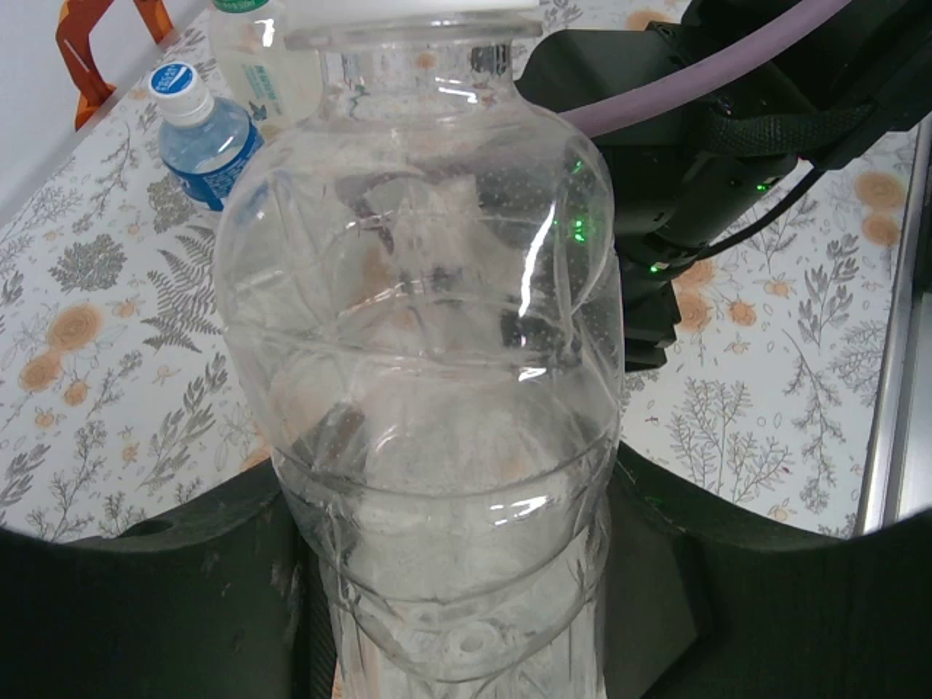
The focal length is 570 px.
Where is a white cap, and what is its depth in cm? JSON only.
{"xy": [179, 91], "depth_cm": 32.9}
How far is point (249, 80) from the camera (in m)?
0.406
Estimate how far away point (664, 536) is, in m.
0.071
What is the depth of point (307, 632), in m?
0.098
